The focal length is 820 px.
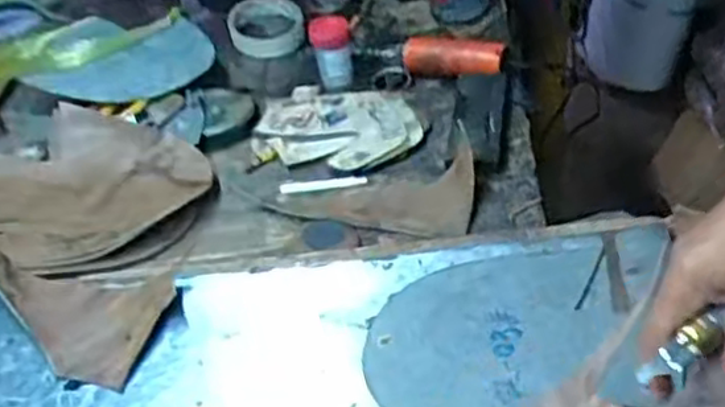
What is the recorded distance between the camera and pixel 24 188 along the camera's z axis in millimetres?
823

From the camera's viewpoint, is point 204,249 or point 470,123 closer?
point 204,249

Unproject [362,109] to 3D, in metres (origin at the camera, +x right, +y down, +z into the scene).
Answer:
(0.004, -0.095, 0.855)

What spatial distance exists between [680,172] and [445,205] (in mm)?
1165

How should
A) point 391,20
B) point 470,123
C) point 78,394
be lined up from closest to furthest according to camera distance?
point 78,394, point 470,123, point 391,20

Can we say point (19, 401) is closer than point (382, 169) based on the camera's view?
Yes

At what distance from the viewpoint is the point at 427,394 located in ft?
1.808

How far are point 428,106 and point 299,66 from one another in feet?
0.728

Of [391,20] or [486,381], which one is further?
[391,20]

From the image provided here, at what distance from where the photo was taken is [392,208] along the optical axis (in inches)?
29.14

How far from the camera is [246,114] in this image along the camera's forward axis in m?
0.883

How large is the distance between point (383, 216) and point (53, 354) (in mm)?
278

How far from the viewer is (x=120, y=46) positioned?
3.172 feet

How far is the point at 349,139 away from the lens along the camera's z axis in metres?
0.828

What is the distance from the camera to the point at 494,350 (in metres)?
0.566

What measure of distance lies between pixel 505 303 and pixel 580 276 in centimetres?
6.2

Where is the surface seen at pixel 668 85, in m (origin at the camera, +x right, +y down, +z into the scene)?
(0.893, -0.350, 2.305)

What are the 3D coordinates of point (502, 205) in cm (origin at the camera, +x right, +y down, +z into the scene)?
(12.7, 0.1, 72.7)

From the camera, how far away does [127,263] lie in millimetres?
721

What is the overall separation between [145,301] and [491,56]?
1.423 feet

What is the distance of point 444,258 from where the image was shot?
2.104ft

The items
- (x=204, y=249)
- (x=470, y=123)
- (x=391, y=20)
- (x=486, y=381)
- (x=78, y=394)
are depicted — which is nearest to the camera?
(x=486, y=381)

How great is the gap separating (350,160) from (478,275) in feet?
0.739
